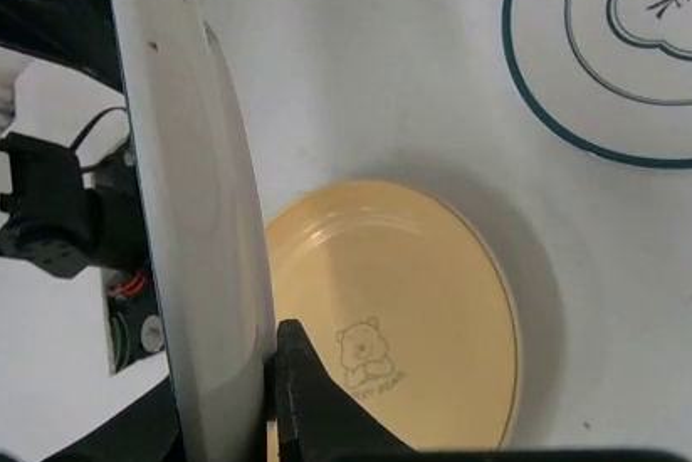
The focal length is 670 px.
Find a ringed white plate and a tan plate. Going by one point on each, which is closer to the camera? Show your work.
Ringed white plate: at (659, 12), depth: about 30.3 cm
Tan plate: at (395, 286), depth: about 37.8 cm
Compare the depths: 30.3 < 37.8
Closer to the camera: ringed white plate
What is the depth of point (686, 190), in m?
0.289
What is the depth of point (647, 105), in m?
0.302
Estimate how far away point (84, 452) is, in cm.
7.8
